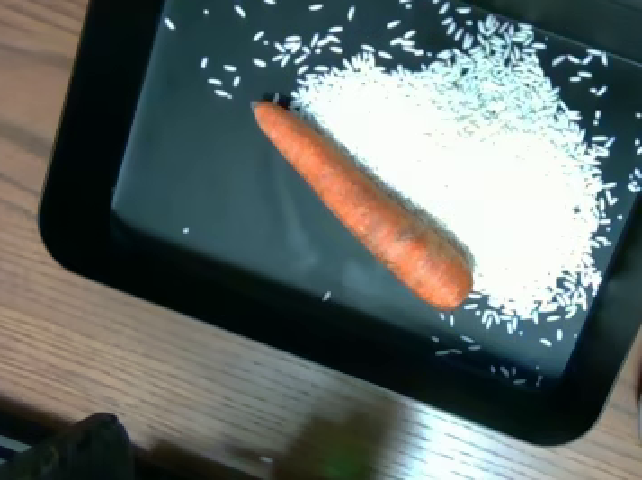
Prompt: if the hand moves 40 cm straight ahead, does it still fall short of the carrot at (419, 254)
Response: no

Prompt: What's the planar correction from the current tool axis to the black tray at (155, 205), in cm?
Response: 12.7 cm left, then 4.6 cm down

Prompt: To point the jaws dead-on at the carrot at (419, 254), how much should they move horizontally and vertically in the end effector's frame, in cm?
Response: 0.9 cm right, then 5.2 cm down

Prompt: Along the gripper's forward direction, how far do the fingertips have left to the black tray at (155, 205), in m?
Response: 0.207 m

